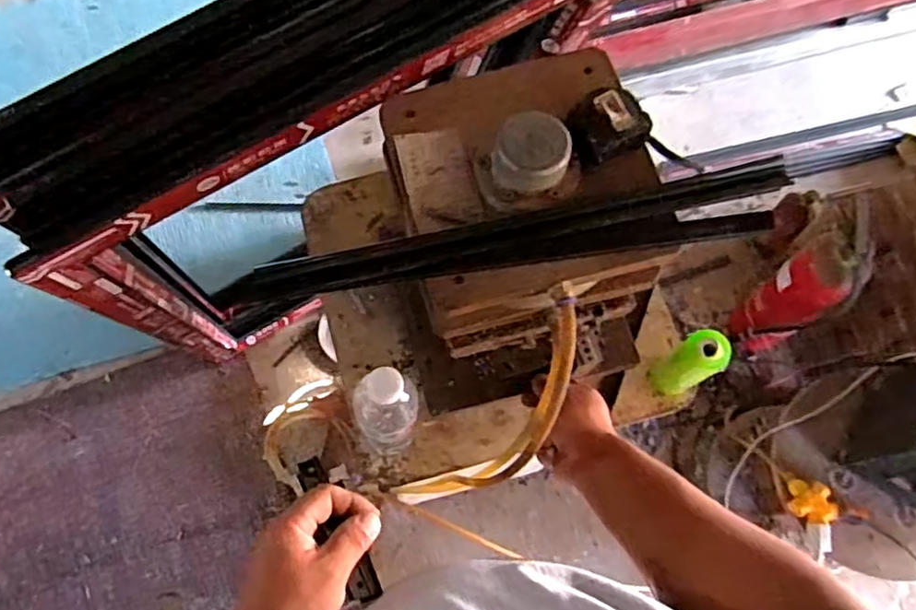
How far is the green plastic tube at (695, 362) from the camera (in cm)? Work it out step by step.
Opposite edges: (650, 385), (730, 340)
Real span ≈ 10.5 cm
Span in the image = √((730 − 650)² + (385 − 340)²) = 92 px
Focal length ≈ 660 px
Distance from the camera = focal length × real span ÷ span in the image = 660 × 10.5 ÷ 92 = 75.3 cm
